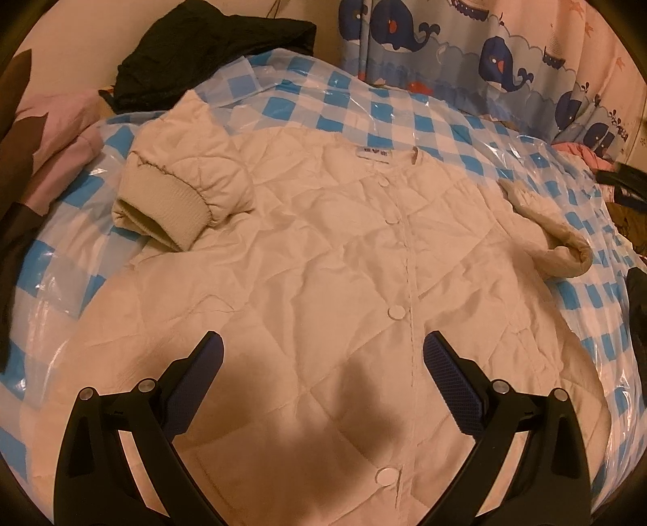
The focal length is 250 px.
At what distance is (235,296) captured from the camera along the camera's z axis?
19.5cm

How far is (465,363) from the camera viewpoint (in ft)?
0.255

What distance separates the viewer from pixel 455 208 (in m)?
0.330

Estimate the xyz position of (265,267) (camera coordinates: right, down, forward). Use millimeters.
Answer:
(-48, 4, 218)

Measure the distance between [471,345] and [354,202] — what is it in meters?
0.208

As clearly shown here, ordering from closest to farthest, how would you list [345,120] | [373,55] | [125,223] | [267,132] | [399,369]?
[399,369], [125,223], [267,132], [345,120], [373,55]

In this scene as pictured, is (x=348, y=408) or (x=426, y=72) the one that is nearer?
(x=348, y=408)

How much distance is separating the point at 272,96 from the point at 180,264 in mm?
416

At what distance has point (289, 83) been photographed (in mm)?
457

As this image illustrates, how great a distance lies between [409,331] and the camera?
18.9 centimetres

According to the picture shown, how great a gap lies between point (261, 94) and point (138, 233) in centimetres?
38.8

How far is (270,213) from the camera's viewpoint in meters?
0.276

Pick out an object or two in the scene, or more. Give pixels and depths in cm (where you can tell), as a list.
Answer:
- blue-and-white checked cover [364, 109]: 49.1 cm
- cream quilted jacket [324, 251]: 23.6 cm
- whale-print curtain [465, 49]

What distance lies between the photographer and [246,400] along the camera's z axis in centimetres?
14.3

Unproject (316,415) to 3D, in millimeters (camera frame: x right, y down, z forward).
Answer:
(-3, 100, 142)

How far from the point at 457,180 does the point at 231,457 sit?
0.486 metres

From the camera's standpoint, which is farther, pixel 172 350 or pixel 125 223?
pixel 125 223

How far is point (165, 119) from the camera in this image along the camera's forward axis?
7.94 inches
